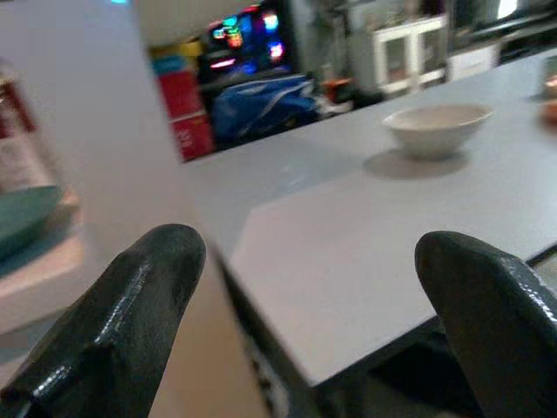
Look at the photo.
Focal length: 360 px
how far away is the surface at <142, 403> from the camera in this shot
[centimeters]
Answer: 7.0 centimeters
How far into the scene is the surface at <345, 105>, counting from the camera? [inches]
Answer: 40.9 inches
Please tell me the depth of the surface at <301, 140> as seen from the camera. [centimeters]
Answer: 82.9 centimeters
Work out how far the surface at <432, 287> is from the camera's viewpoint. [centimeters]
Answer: 9.7 centimeters
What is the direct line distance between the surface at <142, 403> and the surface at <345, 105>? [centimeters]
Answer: 104.8 centimeters
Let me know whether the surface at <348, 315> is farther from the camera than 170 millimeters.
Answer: yes
